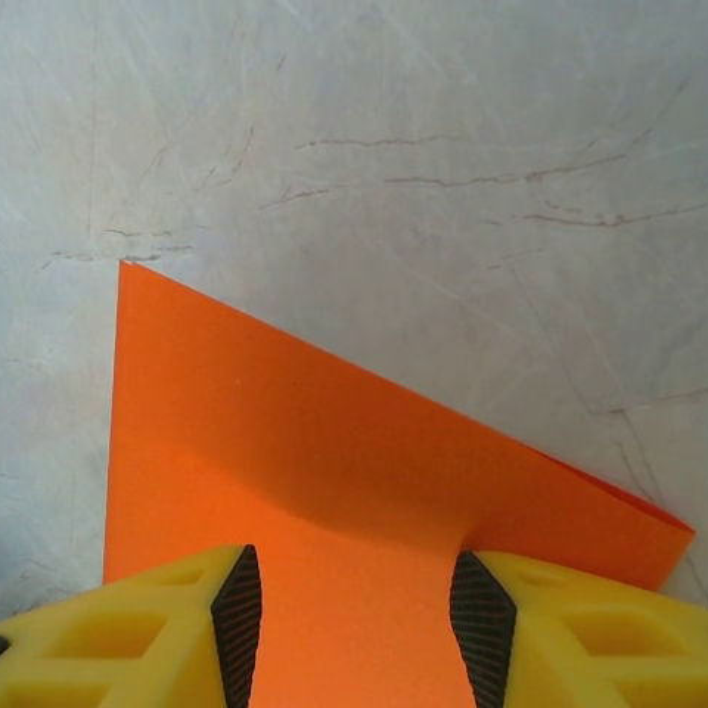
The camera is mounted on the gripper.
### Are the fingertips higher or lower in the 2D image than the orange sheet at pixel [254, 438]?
lower

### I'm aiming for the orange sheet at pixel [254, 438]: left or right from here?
left

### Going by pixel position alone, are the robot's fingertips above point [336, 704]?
yes

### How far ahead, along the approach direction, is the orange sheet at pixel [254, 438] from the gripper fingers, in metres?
approx. 0.017 m

